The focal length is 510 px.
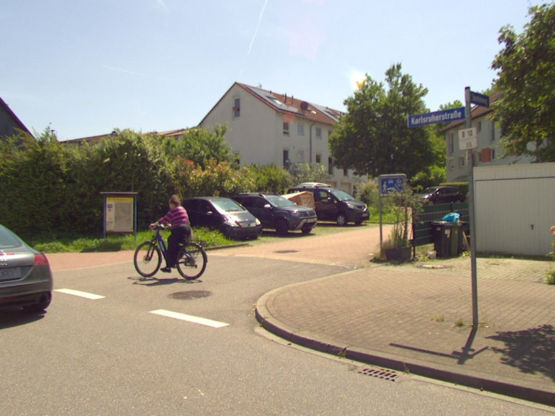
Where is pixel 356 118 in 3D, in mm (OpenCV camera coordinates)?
(6772, -7502, 44055)

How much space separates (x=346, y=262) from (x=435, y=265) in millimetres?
2143

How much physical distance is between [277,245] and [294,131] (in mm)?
34842

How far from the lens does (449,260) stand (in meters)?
12.8

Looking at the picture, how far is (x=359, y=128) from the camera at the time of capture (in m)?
42.5

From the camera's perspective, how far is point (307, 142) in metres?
52.3

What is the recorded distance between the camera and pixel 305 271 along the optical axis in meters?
11.0

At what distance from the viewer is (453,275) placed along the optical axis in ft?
32.6

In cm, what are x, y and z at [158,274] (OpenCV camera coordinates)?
(-251, 136, 1065)

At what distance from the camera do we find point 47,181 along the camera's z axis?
17.6 m

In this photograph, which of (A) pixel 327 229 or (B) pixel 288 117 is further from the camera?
(B) pixel 288 117

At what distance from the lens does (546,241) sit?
13492mm

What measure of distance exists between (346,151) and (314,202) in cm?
2158

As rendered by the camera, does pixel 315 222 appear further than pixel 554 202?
Yes

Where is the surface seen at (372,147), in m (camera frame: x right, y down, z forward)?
(8.06, -5.01, 43.33)

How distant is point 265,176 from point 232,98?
28.1 metres

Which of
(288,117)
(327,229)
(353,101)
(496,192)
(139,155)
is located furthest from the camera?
(288,117)

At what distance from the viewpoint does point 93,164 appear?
1797cm

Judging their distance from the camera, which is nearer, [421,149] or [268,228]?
[268,228]

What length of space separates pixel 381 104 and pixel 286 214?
25.3 metres

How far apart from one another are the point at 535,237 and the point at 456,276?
5.20 metres

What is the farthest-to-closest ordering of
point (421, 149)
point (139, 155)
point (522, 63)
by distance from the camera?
point (421, 149) > point (139, 155) > point (522, 63)

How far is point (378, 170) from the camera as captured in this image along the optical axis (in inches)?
1680
